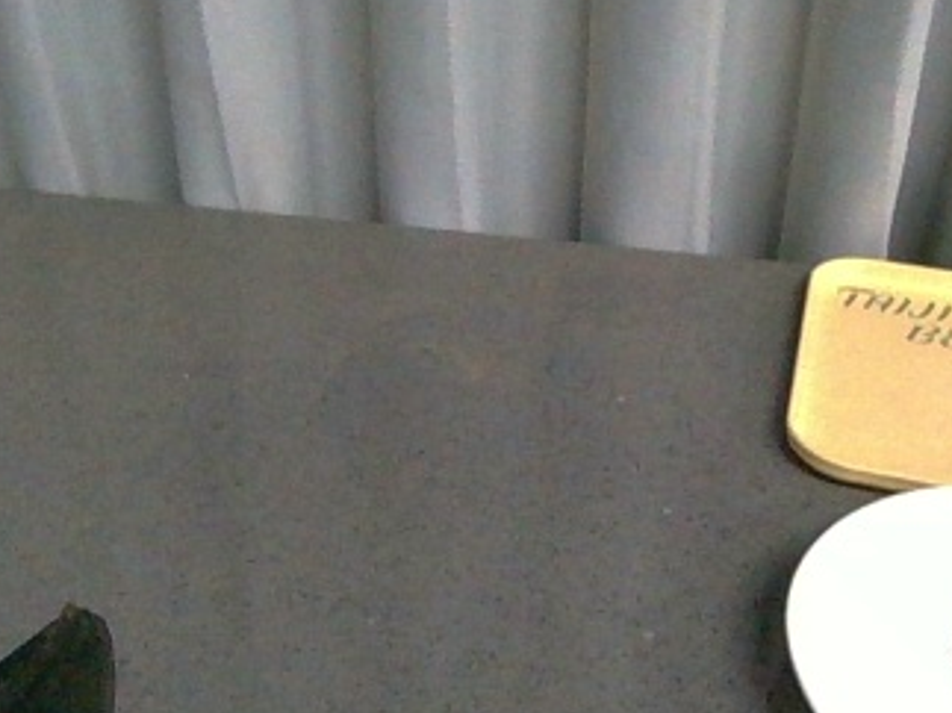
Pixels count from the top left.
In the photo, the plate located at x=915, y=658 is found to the right of the gripper.
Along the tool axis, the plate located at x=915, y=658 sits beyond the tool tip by 25 cm.
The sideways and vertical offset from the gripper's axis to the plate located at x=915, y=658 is 16 cm right and 23 cm down.
